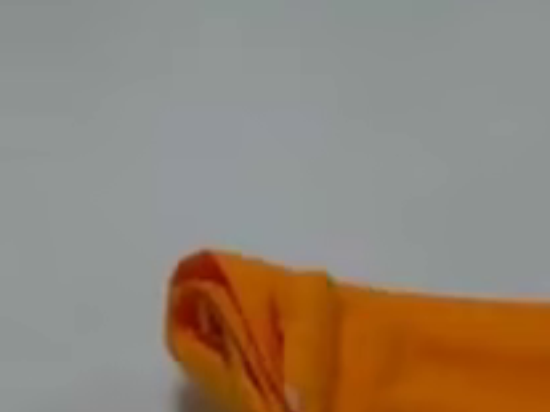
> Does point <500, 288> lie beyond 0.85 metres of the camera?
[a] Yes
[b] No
[b]
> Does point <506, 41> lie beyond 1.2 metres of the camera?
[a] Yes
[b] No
[b]
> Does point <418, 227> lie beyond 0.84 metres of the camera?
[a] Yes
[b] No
[b]
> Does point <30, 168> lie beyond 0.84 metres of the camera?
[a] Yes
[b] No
[b]
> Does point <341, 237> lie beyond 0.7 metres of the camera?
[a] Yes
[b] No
[b]
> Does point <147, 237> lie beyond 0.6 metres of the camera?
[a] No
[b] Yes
[a]
